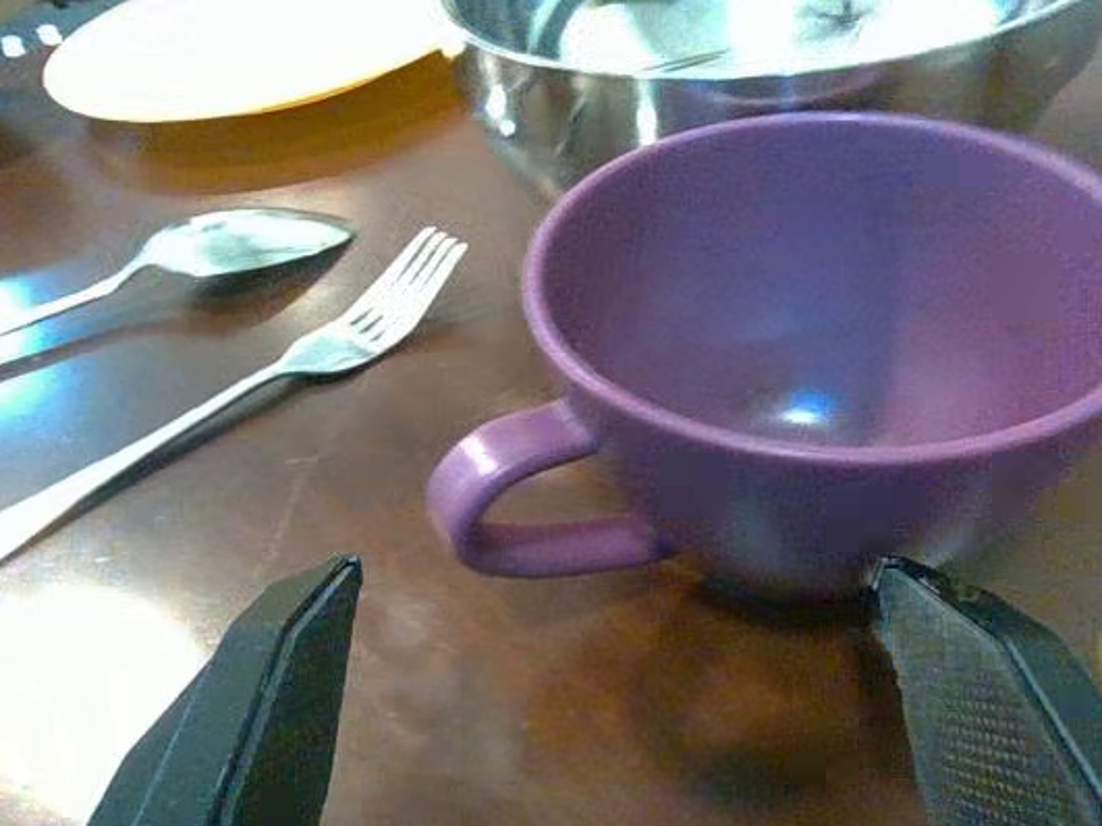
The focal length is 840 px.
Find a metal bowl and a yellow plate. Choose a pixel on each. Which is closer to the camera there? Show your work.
Metal bowl: at (575, 75), depth ≈ 18.7 cm
Yellow plate: at (179, 54), depth ≈ 40.3 cm
Comparison: 18.7 < 40.3
Closer: metal bowl
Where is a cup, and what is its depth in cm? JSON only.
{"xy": [833, 335], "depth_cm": 17.7}
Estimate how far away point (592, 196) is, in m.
0.151
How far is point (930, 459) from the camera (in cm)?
10.0
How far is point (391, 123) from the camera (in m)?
0.343
